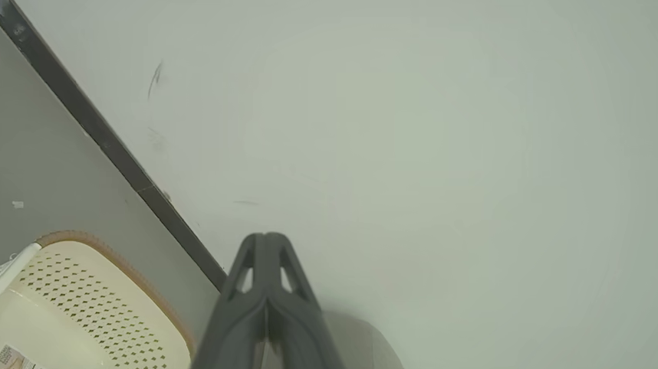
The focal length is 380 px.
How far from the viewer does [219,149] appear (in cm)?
58.6

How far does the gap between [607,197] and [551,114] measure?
165 mm

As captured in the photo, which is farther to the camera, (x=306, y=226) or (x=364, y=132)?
(x=306, y=226)

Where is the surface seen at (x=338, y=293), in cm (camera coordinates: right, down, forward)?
(1.8, 21.5, 74.2)

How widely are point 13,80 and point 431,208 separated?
66.0 cm

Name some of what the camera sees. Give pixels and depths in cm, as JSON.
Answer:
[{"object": "basket", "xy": [42, 355], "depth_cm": 42.0}]

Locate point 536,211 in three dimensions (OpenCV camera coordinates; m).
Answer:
(0.300, 0.040, 0.591)

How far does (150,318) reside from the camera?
44.5cm

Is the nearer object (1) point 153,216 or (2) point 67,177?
(2) point 67,177

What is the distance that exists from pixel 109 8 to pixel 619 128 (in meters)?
0.675

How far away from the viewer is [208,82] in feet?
1.711

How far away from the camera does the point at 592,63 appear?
0.461 metres

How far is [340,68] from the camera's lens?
488 millimetres

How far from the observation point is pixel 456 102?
502 mm

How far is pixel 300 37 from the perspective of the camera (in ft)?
1.540

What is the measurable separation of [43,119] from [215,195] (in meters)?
0.297

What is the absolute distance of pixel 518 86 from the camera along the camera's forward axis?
1.585 feet
